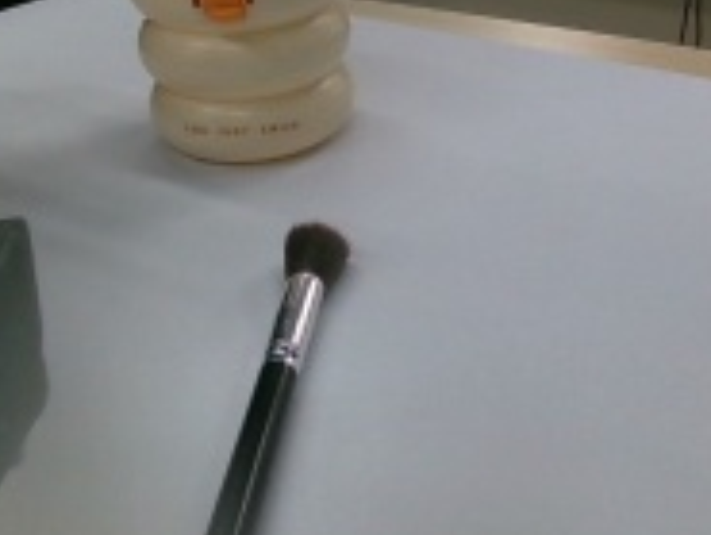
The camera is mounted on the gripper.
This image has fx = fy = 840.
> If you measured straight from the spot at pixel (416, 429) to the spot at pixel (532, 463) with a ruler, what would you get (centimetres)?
Close to 3.4 cm.
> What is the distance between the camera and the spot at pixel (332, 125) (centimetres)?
Estimated at 40.3 cm.
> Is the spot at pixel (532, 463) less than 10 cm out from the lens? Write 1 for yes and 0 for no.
0
